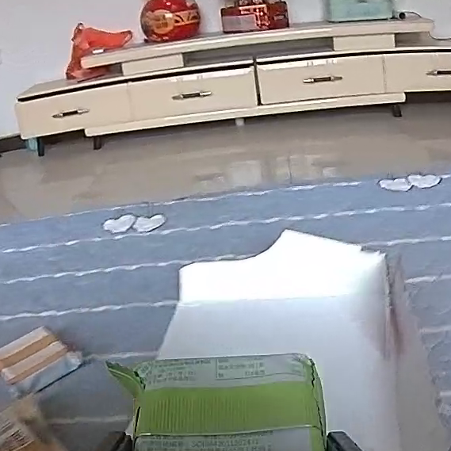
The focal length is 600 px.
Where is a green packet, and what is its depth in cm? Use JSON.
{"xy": [231, 432], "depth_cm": 12.5}
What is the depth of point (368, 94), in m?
2.523
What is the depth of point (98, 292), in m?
0.486
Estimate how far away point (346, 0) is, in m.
2.429
